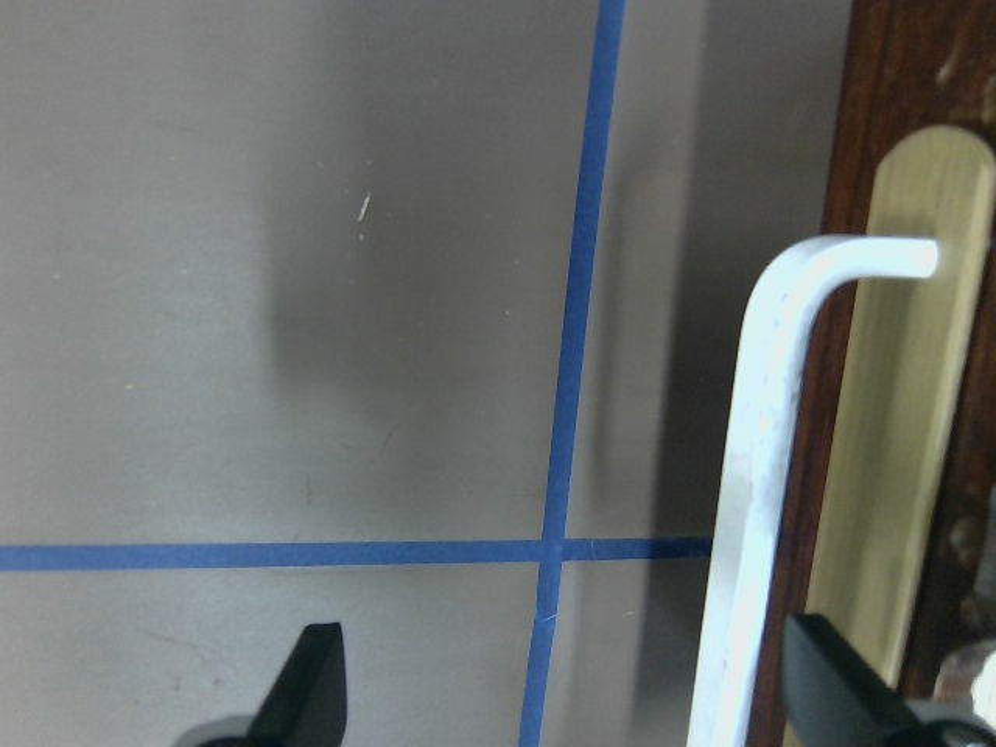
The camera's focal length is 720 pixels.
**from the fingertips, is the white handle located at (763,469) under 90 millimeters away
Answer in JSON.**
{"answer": true}

